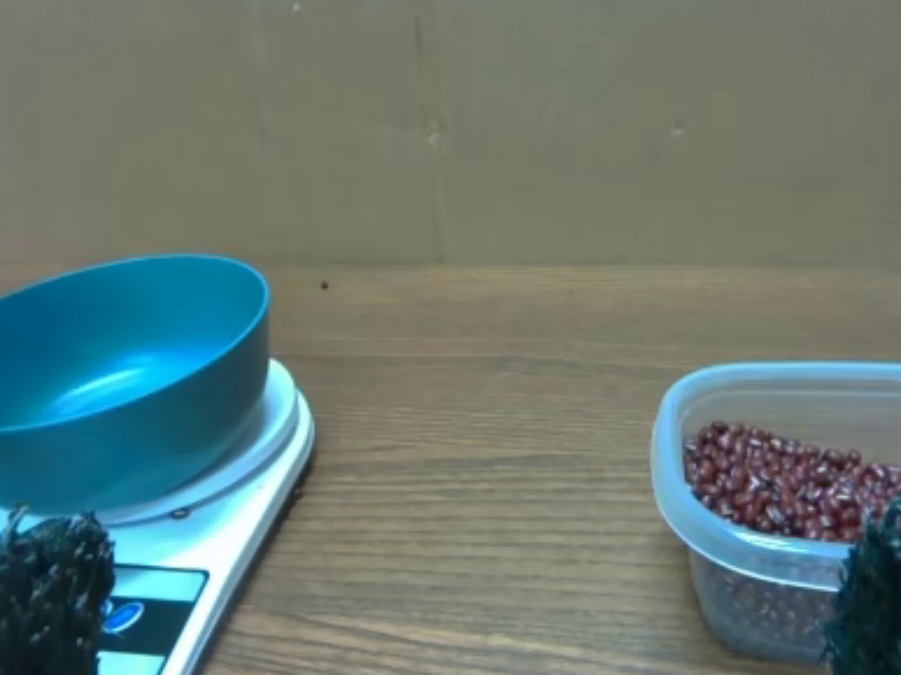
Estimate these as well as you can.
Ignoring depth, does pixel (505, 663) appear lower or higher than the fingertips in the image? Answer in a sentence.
In the image, pixel (505, 663) appears lower than the fingertips.
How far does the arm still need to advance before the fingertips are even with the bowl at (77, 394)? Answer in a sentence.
Counting only the direction the gripper points, the bowl at (77, 394) is ahead of the jaw tips by 11.0 inches.
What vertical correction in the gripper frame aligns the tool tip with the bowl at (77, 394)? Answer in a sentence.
The up/down offset of the bowl at (77, 394) from the tool axis, in the gripper's own frame, is 6.2 inches down.
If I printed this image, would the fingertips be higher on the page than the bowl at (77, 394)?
No.
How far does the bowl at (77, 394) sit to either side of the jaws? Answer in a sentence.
The side-to-side move that centers the gripper on the bowl at (77, 394) is 8.9 inches to the left.
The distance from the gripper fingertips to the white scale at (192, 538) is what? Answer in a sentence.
The white scale is located 11.3 inches from the end effector's fingertips.
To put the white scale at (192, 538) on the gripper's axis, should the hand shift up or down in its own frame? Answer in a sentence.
In the gripper frame, the vertical direction toward the white scale at (192, 538) is down.
